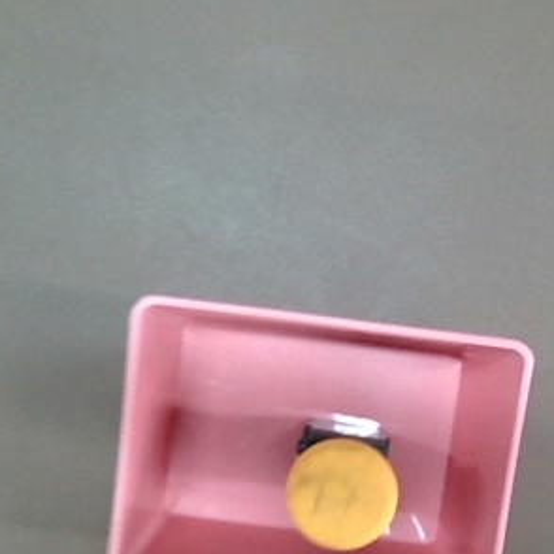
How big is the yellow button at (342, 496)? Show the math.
Real span: about 3.9 cm
Edges: (342, 438), (342, 549)
Span in pixels = 549 - 438 = 111 px
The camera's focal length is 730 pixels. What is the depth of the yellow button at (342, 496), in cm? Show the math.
Depth = focal length * real span / span in pixels = 730 * 3.9 / 111 = 25.6 cm
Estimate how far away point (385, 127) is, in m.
0.317
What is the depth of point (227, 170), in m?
0.319
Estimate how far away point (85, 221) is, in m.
0.322
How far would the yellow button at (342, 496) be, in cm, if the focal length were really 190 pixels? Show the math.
Depth = focal length * real span / span in pixels = 190 * 3.9 / 111 = 6.7 cm
